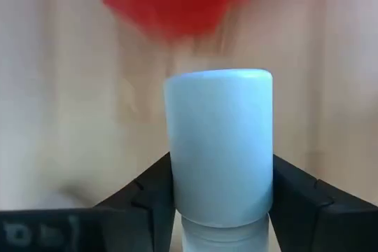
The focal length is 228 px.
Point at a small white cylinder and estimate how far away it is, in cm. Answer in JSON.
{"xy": [218, 143], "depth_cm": 7.1}
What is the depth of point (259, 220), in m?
0.080
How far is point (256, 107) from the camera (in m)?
0.072
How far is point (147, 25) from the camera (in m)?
0.143
